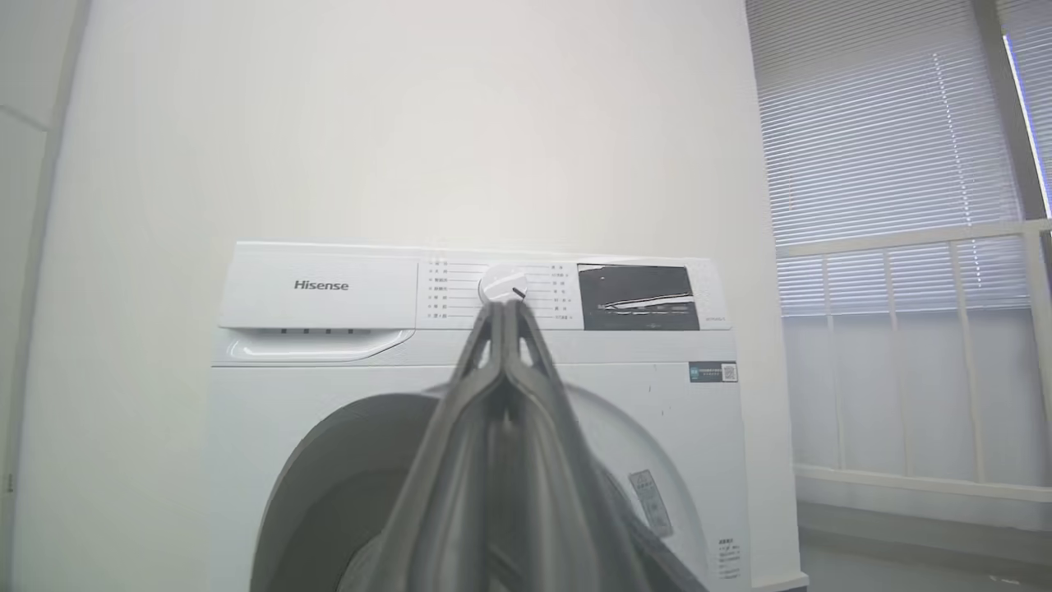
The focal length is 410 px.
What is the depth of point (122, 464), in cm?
79.5
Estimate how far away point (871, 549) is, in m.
1.289
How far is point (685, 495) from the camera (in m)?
0.481
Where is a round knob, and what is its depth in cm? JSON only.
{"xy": [502, 284], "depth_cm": 47.1}
